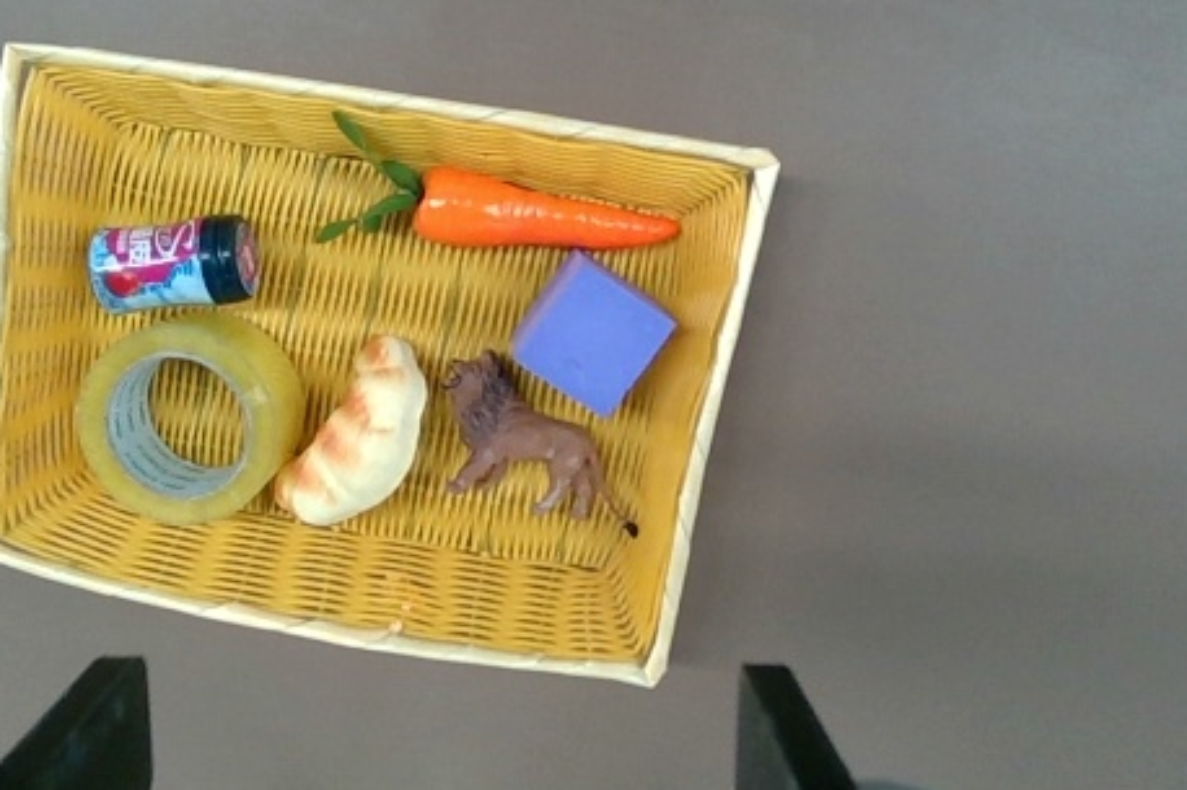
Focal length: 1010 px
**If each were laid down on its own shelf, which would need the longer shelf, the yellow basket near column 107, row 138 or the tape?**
the yellow basket

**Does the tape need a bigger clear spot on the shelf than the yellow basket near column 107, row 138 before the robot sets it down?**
no

